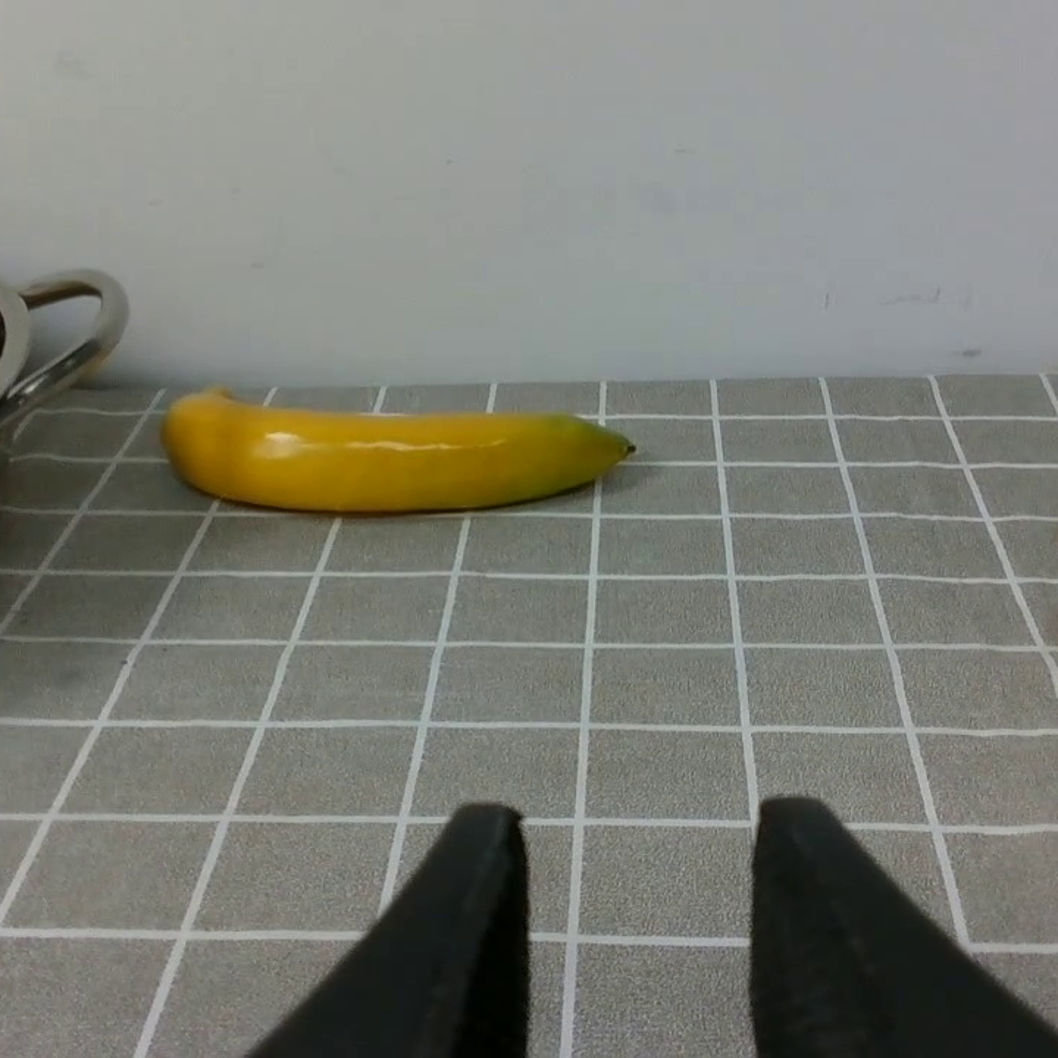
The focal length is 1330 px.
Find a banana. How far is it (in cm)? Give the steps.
Pixel: (393, 454)
Opposite edges: (164, 444), (604, 474)
Apparent size = sqrt((604 - 164)**2 + (474 - 444)**2) = 441 px
Real size ~ 16.6 cm
Depth = focal length * real size / apparent size = 1330 * 16.6 / 441 = 50.1 cm
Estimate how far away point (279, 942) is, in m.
0.329
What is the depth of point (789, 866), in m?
0.103
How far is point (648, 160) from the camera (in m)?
0.544
